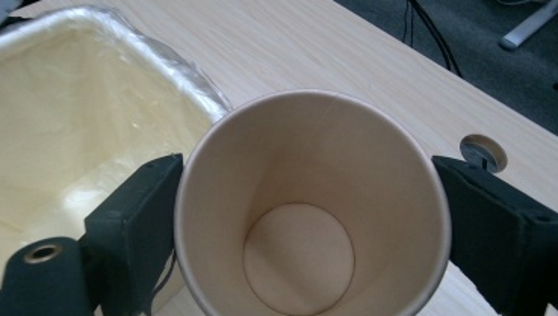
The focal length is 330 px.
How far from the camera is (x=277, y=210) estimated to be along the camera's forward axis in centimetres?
16.0

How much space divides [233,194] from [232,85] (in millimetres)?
290

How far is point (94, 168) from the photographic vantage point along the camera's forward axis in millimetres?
309

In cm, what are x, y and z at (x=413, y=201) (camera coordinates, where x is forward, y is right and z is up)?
(9.0, 3.7, -1.2)

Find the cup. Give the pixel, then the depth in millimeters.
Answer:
(312, 212), 158 millimeters

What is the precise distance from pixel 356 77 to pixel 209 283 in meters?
0.365

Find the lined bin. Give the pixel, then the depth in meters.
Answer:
(70, 158), 0.280 meters

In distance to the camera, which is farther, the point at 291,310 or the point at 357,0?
the point at 357,0

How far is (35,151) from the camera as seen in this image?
0.250 meters

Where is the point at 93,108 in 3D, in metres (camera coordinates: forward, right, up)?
(0.263, -0.151, 0.040)

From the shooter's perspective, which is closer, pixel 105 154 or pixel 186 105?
pixel 186 105

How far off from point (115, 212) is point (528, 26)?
185.3 cm

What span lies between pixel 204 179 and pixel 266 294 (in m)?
0.069

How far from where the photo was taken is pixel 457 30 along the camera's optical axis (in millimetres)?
1434

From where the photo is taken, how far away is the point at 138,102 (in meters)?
0.244

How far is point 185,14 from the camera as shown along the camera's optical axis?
445 mm

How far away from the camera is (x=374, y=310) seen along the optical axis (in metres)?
0.081

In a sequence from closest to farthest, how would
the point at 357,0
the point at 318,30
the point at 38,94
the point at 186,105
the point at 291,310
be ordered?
the point at 291,310 < the point at 186,105 < the point at 38,94 < the point at 318,30 < the point at 357,0

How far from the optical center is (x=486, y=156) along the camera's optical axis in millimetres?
365

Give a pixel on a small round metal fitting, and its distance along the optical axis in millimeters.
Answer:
(483, 153), 366 millimeters
